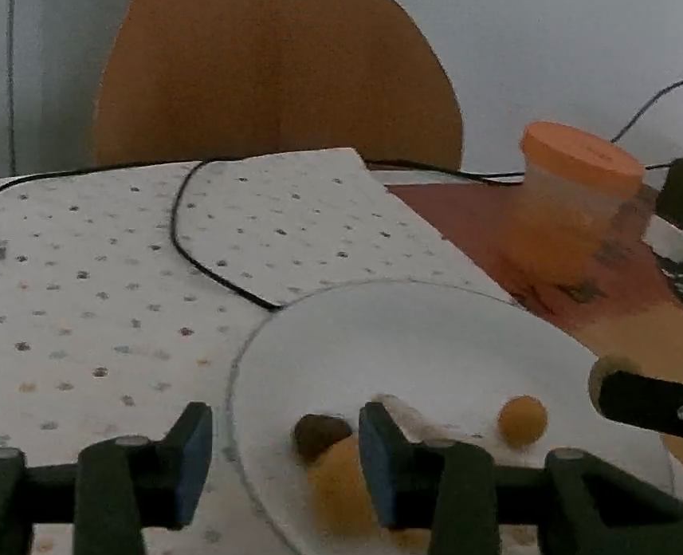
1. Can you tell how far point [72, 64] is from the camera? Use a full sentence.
In camera coordinates, point [72, 64] has a depth of 1.403 m.
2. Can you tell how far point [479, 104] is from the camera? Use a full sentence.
In camera coordinates, point [479, 104] has a depth of 1.107 m.
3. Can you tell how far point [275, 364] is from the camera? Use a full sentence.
In camera coordinates, point [275, 364] has a depth of 0.259 m.
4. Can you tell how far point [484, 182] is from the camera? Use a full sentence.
In camera coordinates, point [484, 182] has a depth of 0.608 m.
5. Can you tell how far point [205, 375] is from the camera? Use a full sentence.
In camera coordinates, point [205, 375] has a depth of 0.286 m.
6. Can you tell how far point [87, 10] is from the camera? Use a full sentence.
In camera coordinates, point [87, 10] has a depth of 1.348 m.
